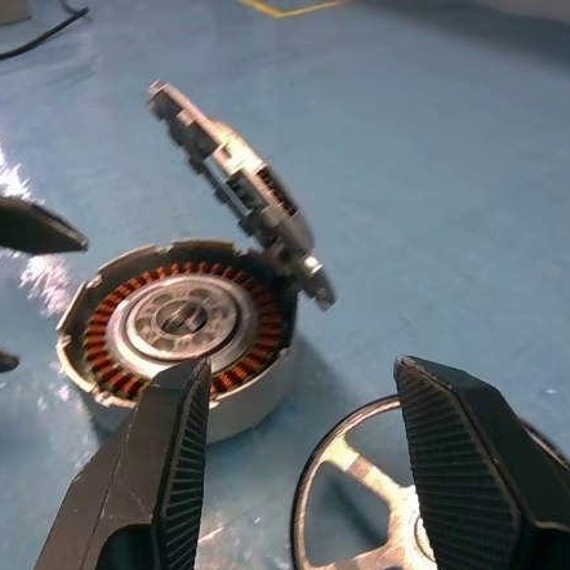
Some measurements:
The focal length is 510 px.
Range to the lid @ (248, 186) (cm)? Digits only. 16.7
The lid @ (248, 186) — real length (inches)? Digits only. 3.6
